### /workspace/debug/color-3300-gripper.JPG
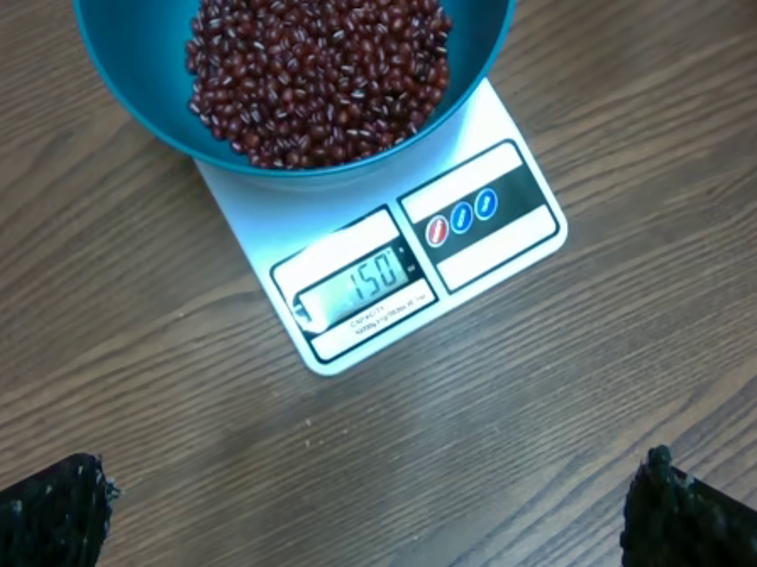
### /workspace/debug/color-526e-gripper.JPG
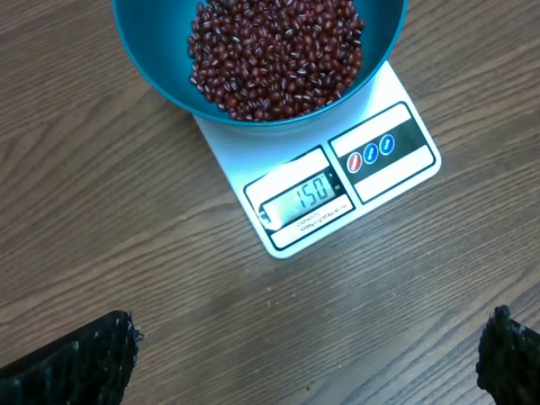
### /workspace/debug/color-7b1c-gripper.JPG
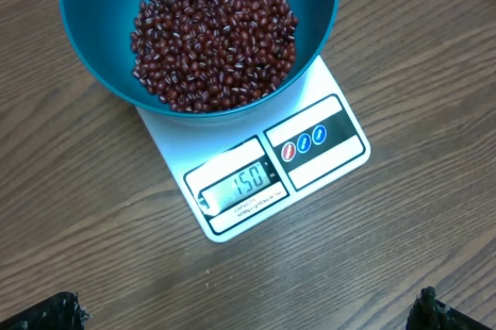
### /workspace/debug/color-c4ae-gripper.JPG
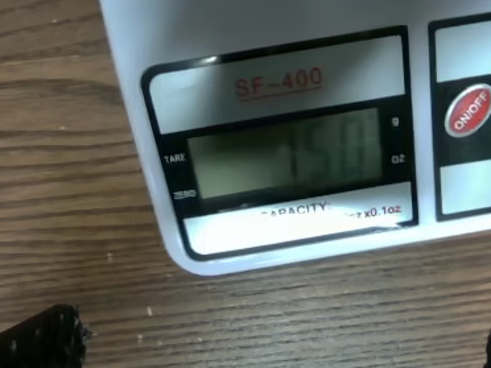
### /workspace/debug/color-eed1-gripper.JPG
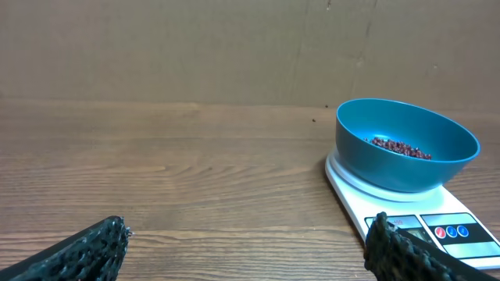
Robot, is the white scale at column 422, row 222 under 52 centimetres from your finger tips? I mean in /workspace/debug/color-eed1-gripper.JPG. yes
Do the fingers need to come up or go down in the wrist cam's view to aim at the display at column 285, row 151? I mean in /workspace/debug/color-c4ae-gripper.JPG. up
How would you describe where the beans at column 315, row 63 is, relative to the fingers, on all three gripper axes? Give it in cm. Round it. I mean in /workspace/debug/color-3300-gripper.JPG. left: 3; up: 6; forward: 20
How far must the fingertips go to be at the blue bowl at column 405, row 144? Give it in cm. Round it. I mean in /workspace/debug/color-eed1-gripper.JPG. 38
